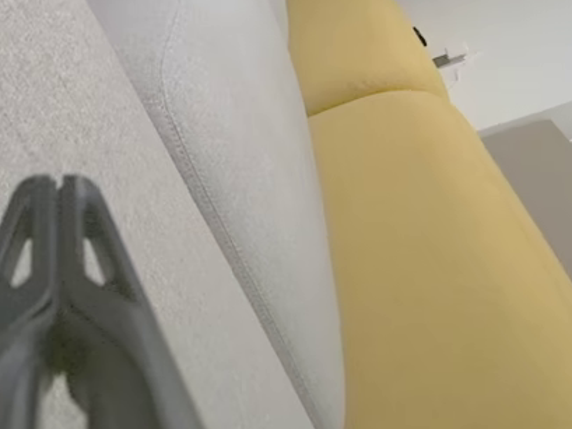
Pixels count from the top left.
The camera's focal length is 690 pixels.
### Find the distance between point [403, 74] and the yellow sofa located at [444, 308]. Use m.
Approx. 0.855 m.

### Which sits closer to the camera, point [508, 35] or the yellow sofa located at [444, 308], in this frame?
The yellow sofa located at [444, 308].

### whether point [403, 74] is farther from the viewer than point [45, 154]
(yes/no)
Yes.

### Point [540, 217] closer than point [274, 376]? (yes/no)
No.

